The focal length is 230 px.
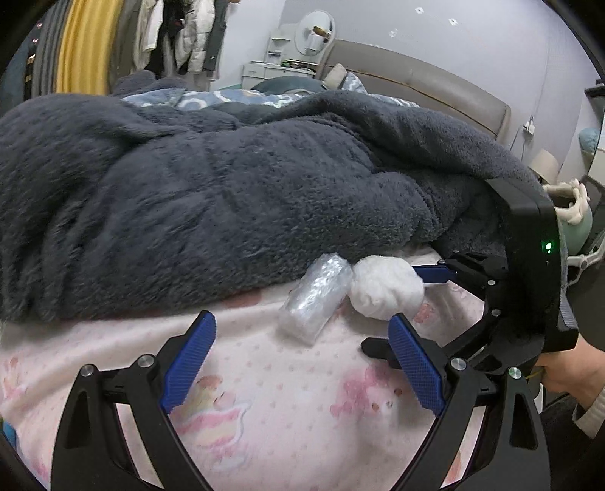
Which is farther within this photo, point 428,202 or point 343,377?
point 428,202

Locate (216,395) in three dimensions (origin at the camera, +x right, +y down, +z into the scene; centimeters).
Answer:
(-4.9, 8.4, 11.0)

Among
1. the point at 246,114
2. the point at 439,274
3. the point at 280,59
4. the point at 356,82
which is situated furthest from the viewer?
the point at 280,59

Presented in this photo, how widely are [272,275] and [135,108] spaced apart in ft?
0.847

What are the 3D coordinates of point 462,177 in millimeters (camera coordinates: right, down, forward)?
(210, -95, 236)

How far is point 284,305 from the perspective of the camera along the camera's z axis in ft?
0.475

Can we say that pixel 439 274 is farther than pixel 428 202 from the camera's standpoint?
No

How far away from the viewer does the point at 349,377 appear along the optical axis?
136 millimetres

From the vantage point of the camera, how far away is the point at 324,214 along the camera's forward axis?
169mm

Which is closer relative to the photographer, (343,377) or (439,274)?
(343,377)

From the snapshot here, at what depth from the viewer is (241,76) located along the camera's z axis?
5.900 feet

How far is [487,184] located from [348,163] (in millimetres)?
190

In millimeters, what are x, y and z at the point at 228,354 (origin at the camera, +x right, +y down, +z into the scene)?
(-46, 66, 133)

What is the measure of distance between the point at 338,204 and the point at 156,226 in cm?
12.9

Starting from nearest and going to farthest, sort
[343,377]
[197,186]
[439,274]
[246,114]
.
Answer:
[343,377] → [197,186] → [439,274] → [246,114]

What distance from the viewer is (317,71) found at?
1.534 meters

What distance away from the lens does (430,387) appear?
0.065 m

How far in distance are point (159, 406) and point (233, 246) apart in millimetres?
107

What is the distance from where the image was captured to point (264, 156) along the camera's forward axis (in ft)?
0.567

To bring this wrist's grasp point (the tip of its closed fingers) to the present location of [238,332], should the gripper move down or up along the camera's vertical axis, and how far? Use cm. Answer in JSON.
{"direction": "down", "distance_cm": 2.0}

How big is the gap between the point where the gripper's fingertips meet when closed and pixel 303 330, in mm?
22

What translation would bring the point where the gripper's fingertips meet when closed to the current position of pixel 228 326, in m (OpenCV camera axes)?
(-0.046, 0.015, 0.010)

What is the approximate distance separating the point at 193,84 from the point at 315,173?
2.126 m

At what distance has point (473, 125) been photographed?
1.059m

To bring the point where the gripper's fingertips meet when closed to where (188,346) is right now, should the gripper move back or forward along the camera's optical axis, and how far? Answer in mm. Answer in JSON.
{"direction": "back", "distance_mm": 47}

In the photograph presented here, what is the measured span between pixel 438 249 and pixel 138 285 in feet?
1.094

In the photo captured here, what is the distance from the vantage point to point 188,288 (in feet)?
0.436
